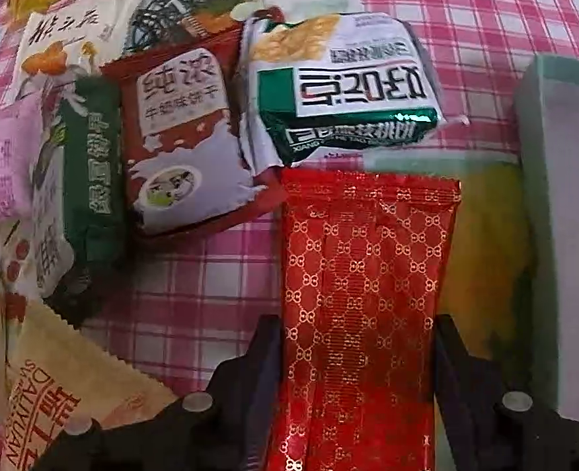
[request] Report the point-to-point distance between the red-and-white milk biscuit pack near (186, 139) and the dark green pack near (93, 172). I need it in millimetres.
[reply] 33 mm
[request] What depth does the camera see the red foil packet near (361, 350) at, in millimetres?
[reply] 106 mm
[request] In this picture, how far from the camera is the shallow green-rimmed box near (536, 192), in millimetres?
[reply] 114 mm
